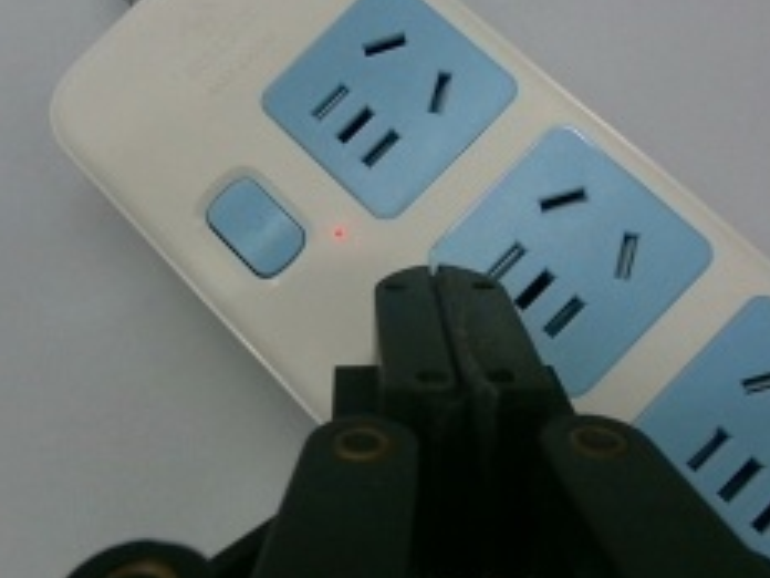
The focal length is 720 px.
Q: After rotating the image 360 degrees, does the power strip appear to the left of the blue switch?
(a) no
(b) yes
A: a
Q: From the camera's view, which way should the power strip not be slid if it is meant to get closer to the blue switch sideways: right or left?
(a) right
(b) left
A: a
